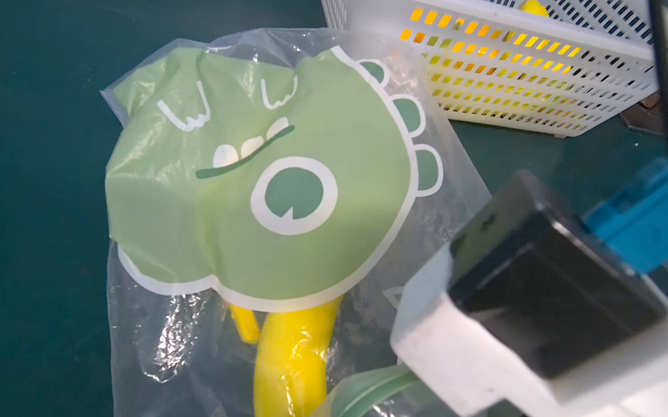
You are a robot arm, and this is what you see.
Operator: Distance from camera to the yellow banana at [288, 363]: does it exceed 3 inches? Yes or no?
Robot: yes
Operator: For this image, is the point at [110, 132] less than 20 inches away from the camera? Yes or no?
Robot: yes
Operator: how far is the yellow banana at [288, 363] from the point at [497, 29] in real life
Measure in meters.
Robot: 0.243 meters
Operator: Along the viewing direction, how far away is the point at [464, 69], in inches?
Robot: 10.5 inches
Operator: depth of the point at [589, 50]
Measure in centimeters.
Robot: 26.0 centimeters
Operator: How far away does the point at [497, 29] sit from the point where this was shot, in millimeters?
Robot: 238 millimeters
